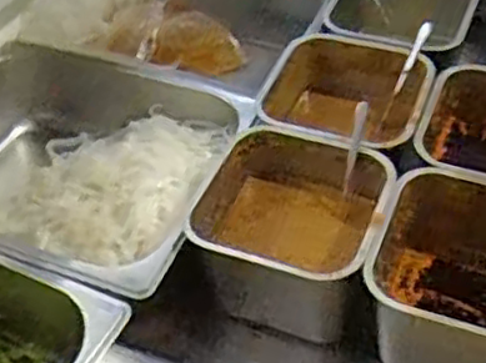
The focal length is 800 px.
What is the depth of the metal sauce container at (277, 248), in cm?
72.1
